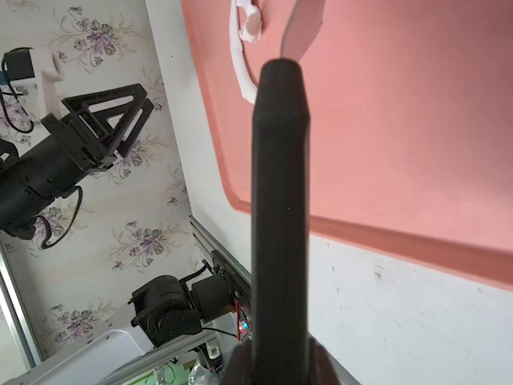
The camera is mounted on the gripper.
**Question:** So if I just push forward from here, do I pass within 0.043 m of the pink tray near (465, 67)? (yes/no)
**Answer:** No.

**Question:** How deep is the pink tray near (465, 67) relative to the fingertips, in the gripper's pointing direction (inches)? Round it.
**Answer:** 3

